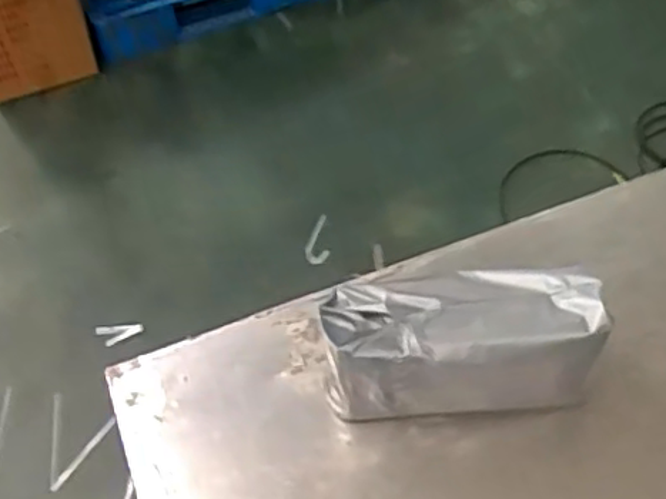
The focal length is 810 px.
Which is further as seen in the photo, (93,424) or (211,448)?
(93,424)

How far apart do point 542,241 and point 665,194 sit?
0.568 ft

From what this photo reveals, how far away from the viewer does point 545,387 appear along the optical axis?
84.2cm

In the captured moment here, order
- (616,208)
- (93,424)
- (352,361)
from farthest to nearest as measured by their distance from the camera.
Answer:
(93,424)
(616,208)
(352,361)

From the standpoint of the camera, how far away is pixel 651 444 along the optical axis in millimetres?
834

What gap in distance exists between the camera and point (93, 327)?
1942mm

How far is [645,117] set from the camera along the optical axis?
217.4 centimetres

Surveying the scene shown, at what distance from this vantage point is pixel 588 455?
32.96 inches

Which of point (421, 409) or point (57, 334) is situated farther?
point (57, 334)

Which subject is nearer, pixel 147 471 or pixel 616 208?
pixel 147 471

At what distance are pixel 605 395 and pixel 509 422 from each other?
0.103 meters

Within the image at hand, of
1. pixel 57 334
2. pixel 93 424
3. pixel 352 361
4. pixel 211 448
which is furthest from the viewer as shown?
pixel 57 334

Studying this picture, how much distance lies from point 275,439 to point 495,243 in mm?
361

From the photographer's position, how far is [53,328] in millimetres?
1989

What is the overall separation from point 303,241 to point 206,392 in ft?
3.865

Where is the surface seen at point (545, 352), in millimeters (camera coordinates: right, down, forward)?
(205, 100, 794)

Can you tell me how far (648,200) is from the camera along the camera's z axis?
3.362ft

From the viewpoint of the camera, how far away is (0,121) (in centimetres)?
235.9

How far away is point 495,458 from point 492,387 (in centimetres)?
8.1

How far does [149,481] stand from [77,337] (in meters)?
1.206

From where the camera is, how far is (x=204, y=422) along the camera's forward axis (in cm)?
86.9

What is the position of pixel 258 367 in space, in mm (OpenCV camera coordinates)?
(-84, 134, 916)

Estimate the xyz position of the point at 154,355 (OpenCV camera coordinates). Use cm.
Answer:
(-20.8, 12.4, 93.4)
